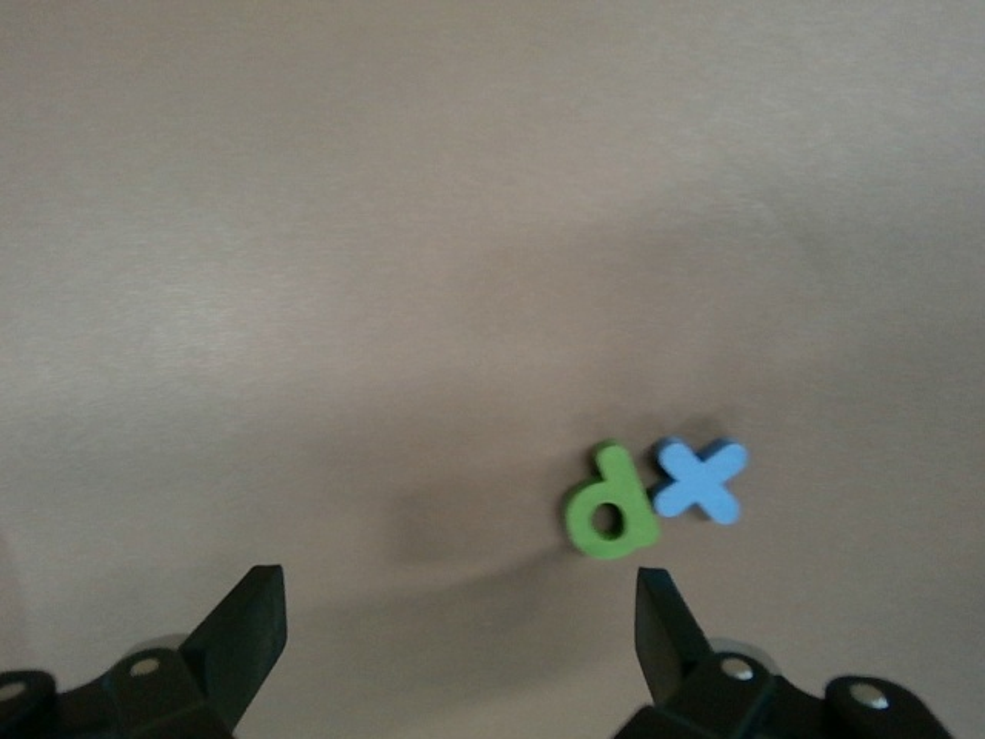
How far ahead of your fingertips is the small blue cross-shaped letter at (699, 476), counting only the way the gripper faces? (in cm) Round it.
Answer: 1 centimetre.
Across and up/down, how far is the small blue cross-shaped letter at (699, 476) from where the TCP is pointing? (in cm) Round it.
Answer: 7 centimetres right and 3 centimetres up.
